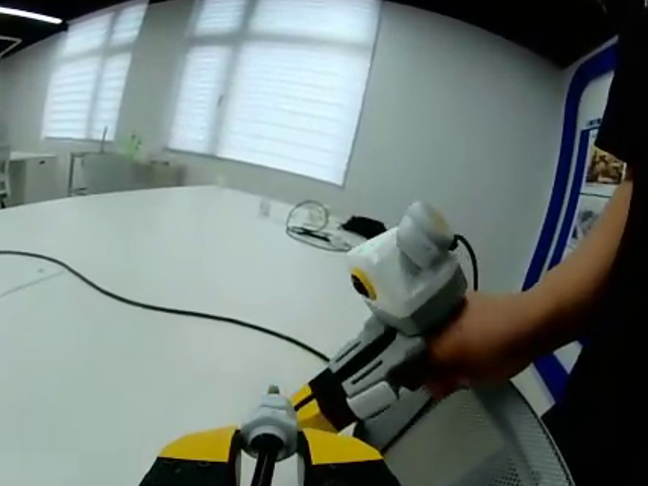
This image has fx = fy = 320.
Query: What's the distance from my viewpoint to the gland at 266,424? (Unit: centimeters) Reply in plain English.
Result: In camera coordinates, the gland at 266,424 has a depth of 10.2 centimeters.
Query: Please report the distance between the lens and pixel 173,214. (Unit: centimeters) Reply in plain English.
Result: From the lens, pixel 173,214 is about 106.7 centimeters away.
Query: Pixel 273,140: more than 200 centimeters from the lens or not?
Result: yes
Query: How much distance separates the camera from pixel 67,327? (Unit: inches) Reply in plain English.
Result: The estimated depth of pixel 67,327 from the camera is 13.0 inches.
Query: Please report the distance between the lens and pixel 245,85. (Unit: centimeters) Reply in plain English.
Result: Pixel 245,85 appears at a camera distance of 251.6 centimeters.
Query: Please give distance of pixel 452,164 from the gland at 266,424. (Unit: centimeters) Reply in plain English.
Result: The distance separating pixel 452,164 and the gland at 266,424 is roughly 246.4 centimeters.
